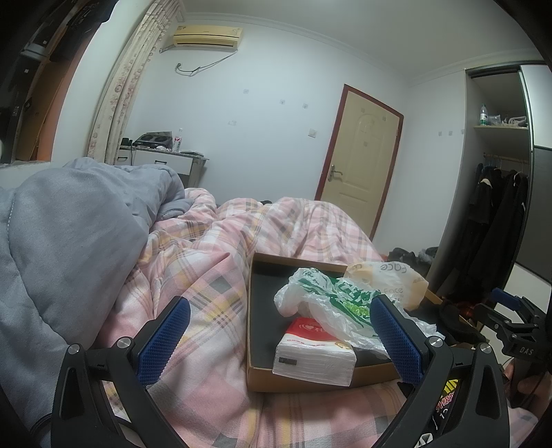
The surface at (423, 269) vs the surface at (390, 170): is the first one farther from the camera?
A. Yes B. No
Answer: B
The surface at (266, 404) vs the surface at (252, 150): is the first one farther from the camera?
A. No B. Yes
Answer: A
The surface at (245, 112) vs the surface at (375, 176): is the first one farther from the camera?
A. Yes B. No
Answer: B
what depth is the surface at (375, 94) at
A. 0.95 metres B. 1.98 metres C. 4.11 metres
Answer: B
